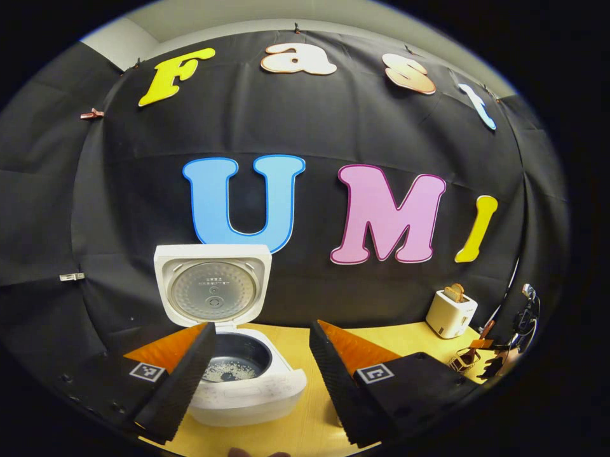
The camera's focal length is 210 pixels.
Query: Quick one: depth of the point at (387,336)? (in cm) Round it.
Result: Approximately 62 cm.
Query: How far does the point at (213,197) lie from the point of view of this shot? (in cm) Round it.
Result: 50 cm or so.
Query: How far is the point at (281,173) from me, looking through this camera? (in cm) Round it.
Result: Estimated at 50 cm.
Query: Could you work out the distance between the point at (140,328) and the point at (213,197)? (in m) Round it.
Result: Straight line: 0.71 m.
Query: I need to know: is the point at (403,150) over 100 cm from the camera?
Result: no
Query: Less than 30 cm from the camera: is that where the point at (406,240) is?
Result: no
